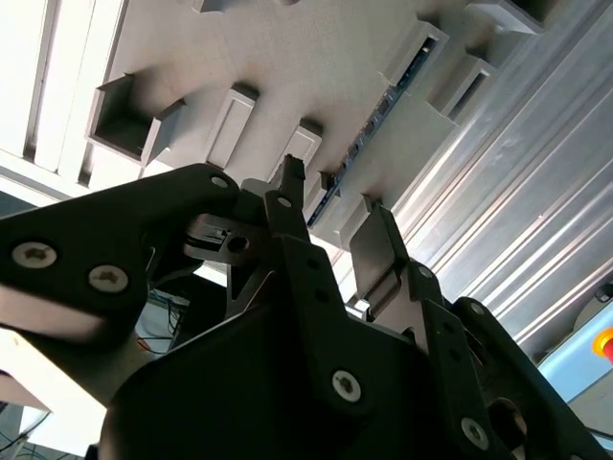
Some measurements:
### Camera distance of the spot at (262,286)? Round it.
10 cm

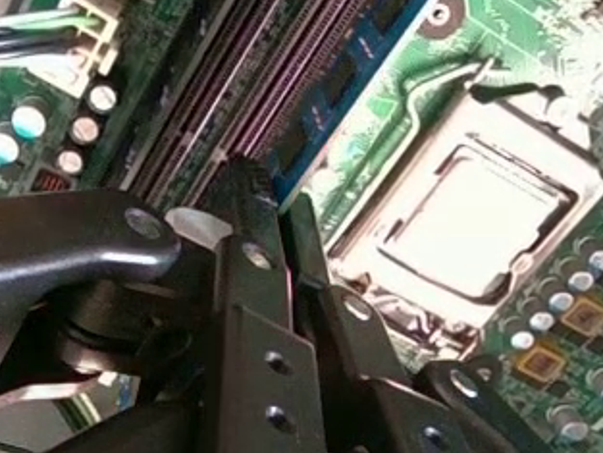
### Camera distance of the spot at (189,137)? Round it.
18 cm

